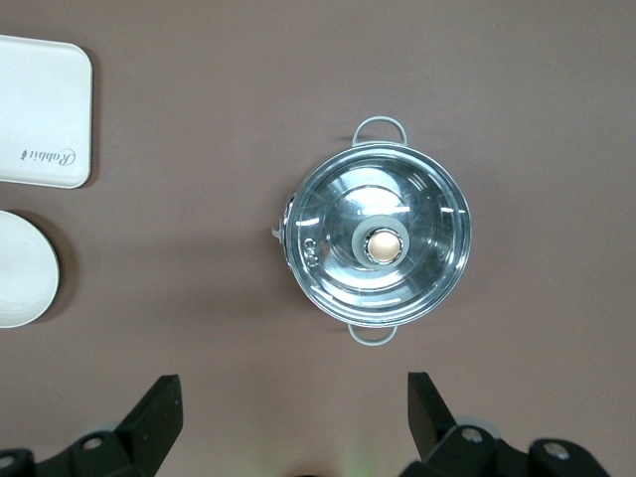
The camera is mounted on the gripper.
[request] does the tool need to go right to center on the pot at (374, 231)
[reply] yes
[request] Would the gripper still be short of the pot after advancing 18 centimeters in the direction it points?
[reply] yes
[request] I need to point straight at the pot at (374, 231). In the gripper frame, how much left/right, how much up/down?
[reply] right: 7.7 centimeters, up: 3.6 centimeters
